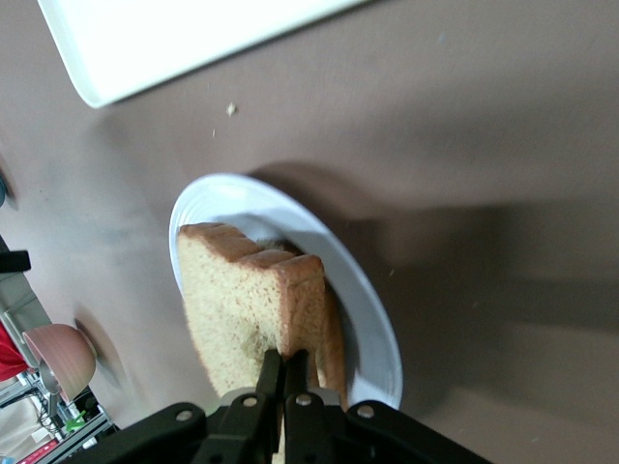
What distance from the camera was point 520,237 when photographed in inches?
6.58

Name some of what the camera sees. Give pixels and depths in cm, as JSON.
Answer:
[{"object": "plate", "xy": [371, 318], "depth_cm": 20.5}]

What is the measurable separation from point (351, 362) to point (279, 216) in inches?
4.06

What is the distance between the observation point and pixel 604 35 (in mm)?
125

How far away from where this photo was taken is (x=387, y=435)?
98 millimetres

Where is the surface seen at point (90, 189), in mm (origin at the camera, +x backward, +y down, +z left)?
(-481, -57, 287)

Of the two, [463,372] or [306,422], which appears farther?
[463,372]

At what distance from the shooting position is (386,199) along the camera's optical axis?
20.5cm

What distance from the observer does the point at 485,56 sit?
0.488ft

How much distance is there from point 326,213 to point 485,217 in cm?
9.5

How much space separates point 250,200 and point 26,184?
0.653m

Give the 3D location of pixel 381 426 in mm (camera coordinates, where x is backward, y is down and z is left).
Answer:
(-101, 53, -19)

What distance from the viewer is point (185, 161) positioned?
0.314 metres

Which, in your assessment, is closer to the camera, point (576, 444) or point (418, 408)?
point (576, 444)

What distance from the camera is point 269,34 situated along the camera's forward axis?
0.204m

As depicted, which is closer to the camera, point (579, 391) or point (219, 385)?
point (579, 391)

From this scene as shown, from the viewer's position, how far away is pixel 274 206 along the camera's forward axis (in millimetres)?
216
